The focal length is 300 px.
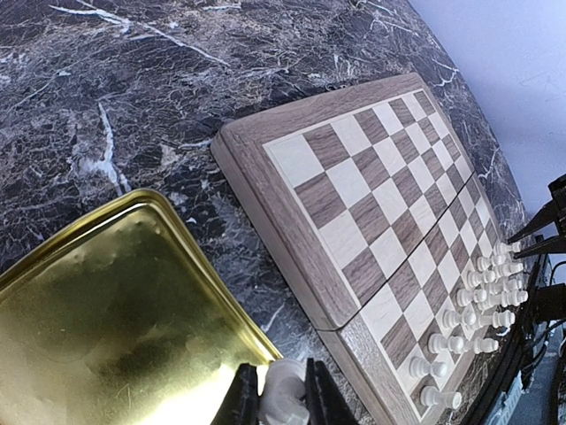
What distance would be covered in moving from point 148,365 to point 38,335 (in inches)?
2.49

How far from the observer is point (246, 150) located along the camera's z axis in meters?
0.178

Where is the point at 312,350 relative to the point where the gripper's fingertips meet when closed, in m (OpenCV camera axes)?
(0.022, 0.037, 0.097)

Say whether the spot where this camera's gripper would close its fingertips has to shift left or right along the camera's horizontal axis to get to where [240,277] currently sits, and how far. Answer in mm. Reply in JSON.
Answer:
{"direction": "left", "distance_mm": 24}

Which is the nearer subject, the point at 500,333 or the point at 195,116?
the point at 195,116

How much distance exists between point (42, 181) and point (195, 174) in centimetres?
9.7

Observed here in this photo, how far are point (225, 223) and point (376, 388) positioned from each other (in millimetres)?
150

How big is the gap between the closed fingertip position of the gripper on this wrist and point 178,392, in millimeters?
88

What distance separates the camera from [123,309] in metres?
0.143

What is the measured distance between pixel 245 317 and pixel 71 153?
5.65 inches

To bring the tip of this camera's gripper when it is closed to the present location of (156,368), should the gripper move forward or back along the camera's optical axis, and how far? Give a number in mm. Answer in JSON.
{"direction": "forward", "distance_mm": 49}

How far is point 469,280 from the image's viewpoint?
0.823 feet

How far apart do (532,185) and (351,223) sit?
58.6 cm

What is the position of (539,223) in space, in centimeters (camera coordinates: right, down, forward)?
(29.8, 1.1, 25.3)

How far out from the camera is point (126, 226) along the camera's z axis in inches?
6.14

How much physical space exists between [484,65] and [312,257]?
0.621 metres

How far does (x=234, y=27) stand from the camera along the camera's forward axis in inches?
9.45

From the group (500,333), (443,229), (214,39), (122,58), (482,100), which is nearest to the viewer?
(122,58)

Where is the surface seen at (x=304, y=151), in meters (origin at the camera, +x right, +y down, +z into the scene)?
(0.019, -0.041, 0.199)

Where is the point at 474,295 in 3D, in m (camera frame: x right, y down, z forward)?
(0.179, 0.073, 0.226)

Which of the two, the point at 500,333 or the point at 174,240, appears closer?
the point at 174,240

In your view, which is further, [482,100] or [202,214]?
[482,100]

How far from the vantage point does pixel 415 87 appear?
30.7 centimetres

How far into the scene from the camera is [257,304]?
0.182 metres

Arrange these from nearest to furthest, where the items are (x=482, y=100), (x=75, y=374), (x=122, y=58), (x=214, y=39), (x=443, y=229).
(x=75, y=374)
(x=122, y=58)
(x=214, y=39)
(x=443, y=229)
(x=482, y=100)

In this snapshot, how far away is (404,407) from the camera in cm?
18.1

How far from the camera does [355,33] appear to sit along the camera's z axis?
1.084 ft
